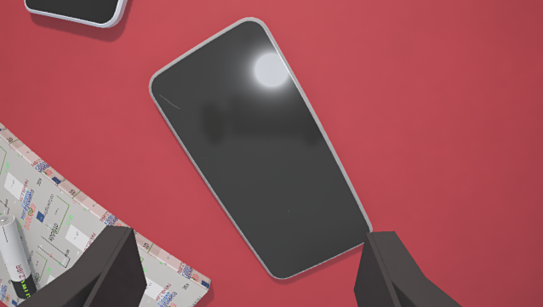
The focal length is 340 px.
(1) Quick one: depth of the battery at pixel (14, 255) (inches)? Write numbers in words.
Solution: seven inches
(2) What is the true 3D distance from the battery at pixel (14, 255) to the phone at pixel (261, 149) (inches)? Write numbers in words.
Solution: seven inches
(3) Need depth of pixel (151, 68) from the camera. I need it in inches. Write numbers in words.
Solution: seven inches
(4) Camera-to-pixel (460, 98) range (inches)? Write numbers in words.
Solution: seven inches
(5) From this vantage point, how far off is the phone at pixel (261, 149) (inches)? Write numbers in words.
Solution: seven inches
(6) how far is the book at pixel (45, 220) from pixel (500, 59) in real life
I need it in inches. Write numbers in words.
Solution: twelve inches
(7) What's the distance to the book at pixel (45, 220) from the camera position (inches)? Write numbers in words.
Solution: seven inches
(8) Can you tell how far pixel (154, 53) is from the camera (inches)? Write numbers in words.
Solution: seven inches
